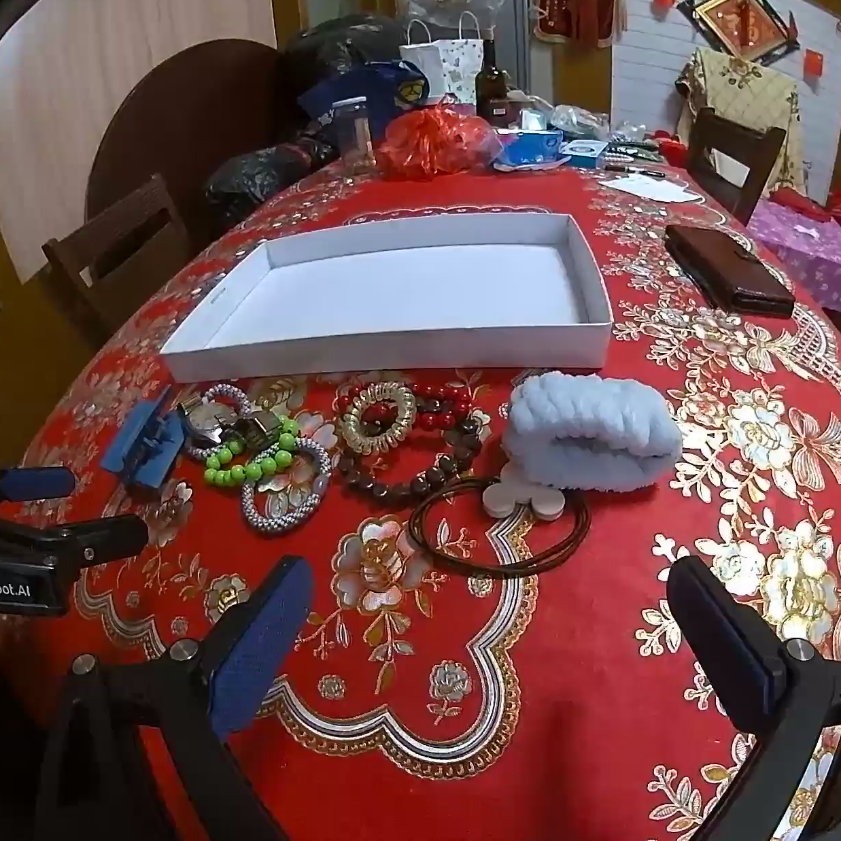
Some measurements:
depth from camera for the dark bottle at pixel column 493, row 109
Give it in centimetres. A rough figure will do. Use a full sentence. The dark bottle at pixel column 493, row 109 sits 76 centimetres from the camera.
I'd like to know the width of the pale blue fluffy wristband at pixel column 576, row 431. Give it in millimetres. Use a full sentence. A grasp on the pale blue fluffy wristband at pixel column 576, row 431 requires a jaw opening of about 51 millimetres.
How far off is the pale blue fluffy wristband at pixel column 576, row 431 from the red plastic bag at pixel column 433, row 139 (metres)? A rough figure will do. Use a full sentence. The Euclidean distance from the red plastic bag at pixel column 433, row 139 to the pale blue fluffy wristband at pixel column 576, row 431 measures 0.70 metres.
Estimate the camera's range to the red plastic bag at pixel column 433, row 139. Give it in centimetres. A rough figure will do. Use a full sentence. The distance between the lens and the red plastic bag at pixel column 433, row 139 is 60 centimetres.
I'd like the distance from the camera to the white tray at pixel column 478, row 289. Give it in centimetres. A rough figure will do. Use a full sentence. Measured from the camera, the white tray at pixel column 478, row 289 is 33 centimetres away.
